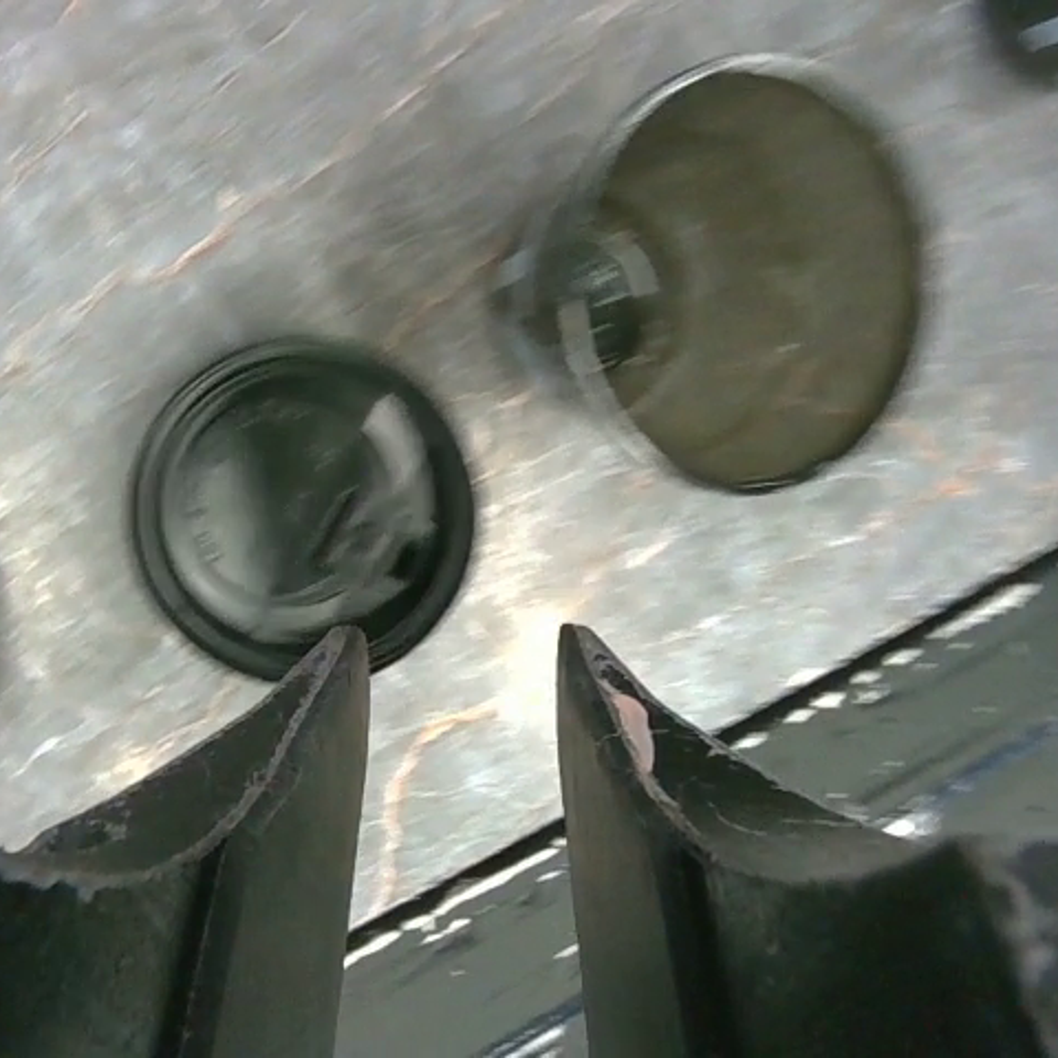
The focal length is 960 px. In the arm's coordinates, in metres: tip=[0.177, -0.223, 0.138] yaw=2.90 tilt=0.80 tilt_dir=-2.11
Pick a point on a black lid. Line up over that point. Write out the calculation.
Black lid: at (303, 501)
Spot straight below the gripper: (334, 543)
Error right in the image ≈ -0.009 m
Error up in the image ≈ 0.012 m
Image right, in the arm's axes = (cos(yaw), sin(yaw)) = (cos(2.90), sin(2.90)) = (-0.971, 0.239)
Image up, in the arm's axes = (-sin(yaw), cos(yaw)) = (-0.239, -0.971)
Move = error right × image right + error up × image up = -0.009 × (-0.971, 0.239) + 0.012 × (-0.239, -0.971) = (0.006, -0.014) m
Goal = tip + move = (0.177, -0.223) + (0.006, -0.014) = (0.183, -0.237) m
Length of the move = √(0.006² + (-0.014)²) = 0.015 m
Lined up to begin with (within 0.02 m)? 0.015 < 0.02, so yes
